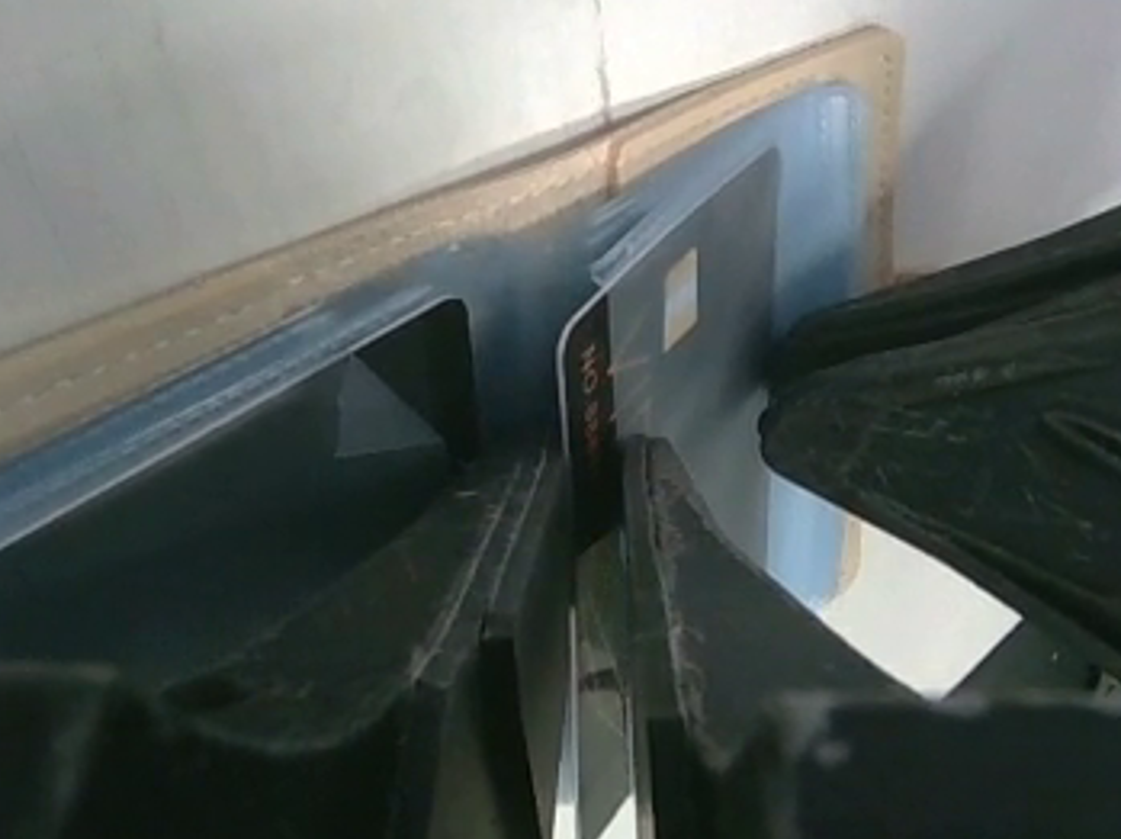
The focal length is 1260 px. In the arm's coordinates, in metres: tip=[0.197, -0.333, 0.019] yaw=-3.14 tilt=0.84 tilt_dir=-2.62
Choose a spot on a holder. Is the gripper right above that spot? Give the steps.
Holder: at (868, 155)
Spot straight below the gripper: (544, 417)
Offset right in the image: about 0.062 m
Offset up in the image: about 0.017 m
Image right, in the arm's axes = (cos(yaw), sin(yaw)) = (cos(-3.14), sin(-3.14)) = (-1.000, -0.002)
Image up, in the arm's axes = (-sin(yaw), cos(yaw)) = (0.002, -1.000)
Move = offset right * image right + offset up * image up = 0.062 * (-1.000, -0.002) + 0.017 * (0.002, -1.000) = (-0.062, -0.017) m
Target = tip + move = (0.197, -0.333) + (-0.062, -0.017) = (0.135, -0.350) m
Distance to move = sqrt((-0.062)^2 + (-0.017)^2) = 0.064 m
Lined up (within 0.02 m)? 0.064 >= 0.02, so no
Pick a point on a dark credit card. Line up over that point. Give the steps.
Dark credit card: at (698, 284)
Spot straight below the gripper: (544, 417)
Offset right in the image: about 0.021 m
Offset up in the image: about 0.013 m
Image right, in the arm's axes = (cos(yaw), sin(yaw)) = (cos(-3.14), sin(-3.14)) = (-1.000, -0.002)
Image up, in the arm's axes = (-sin(yaw), cos(yaw)) = (0.002, -1.000)
Move = offset right * image right + offset up * image up = 0.021 * (-1.000, -0.002) + 0.013 * (0.002, -1.000) = (-0.021, -0.013) m
Target = tip + move = (0.197, -0.333) + (-0.021, -0.013) = (0.176, -0.346) m
Distance to move = sqrt((-0.021)^2 + (-0.013)^2) = 0.025 m
Lined up before the move (within 0.02 m)? 0.025 >= 0.02, so no
